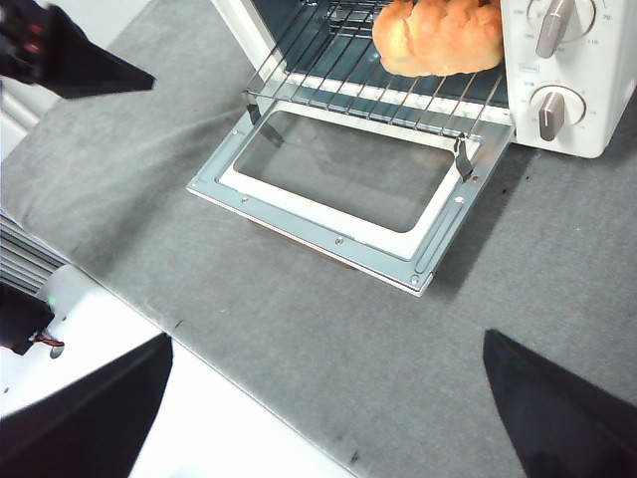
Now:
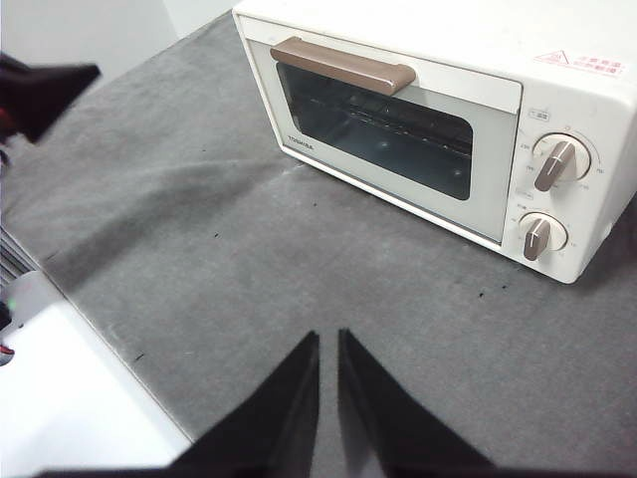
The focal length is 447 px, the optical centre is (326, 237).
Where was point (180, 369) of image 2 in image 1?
[219, 327]
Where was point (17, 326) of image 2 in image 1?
[61, 319]
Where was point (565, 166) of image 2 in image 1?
[568, 23]
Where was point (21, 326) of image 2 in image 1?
[64, 318]
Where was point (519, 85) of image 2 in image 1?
out of view
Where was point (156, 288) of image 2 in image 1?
[180, 256]
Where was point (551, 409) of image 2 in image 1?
[596, 291]
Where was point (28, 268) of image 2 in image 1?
[60, 262]
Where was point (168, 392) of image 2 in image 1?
[212, 350]
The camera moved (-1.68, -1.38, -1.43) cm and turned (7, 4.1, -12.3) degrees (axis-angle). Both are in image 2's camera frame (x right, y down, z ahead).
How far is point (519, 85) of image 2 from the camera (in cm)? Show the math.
In image 1: out of view, so can't triangulate
Depth: about 28.2 cm
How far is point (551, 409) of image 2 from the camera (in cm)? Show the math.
In image 1: (596, 291)
Lens distortion: small
Corrected for the turn = (596, 291) rotated by (-7, -4.1, 12.3) degrees = (538, 397)
Shift in x = 538 - 551 = -13 px
Pixels from centre = 538 - 326 = 212 px
Depth = (focal length * move right - pixels from centre * move ahead) / shift = (447 * (-1.68) - 212 * (-1.43)) / (-13) = (-750.96 - (-303.16)) / (-13) = -447.8 / (-13) = 34.4 cm
